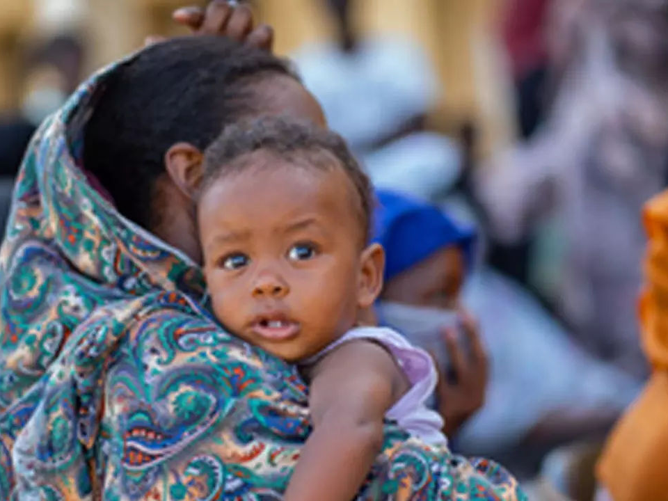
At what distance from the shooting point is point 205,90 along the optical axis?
4.46 meters

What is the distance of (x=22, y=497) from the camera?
13.1 ft

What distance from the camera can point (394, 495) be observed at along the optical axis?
3.71m

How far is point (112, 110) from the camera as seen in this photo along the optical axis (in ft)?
15.1

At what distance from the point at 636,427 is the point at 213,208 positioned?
273cm

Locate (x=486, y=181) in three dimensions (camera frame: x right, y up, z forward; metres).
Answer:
(0.84, 0.38, 14.42)

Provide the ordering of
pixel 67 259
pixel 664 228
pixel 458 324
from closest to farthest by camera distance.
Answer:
pixel 67 259, pixel 458 324, pixel 664 228

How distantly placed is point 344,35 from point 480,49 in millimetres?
10260

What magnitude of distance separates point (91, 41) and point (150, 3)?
1134 mm

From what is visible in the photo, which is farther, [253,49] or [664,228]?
[664,228]

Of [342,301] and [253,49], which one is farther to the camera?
[253,49]

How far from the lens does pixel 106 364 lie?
13.0ft

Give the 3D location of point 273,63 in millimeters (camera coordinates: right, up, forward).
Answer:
(-107, 332, 4640)

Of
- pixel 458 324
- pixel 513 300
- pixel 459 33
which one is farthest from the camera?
pixel 459 33

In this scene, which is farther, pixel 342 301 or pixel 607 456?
pixel 607 456

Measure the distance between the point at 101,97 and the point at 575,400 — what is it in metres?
7.17

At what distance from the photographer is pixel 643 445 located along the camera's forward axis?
6278mm

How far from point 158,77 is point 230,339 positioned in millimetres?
791

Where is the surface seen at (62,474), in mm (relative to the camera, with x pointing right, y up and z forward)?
(-408, -337, 3923)

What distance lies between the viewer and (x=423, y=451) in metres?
3.79

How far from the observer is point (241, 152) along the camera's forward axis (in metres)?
3.93

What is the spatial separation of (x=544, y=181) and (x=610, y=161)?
94 cm

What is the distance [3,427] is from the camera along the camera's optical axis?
416 cm
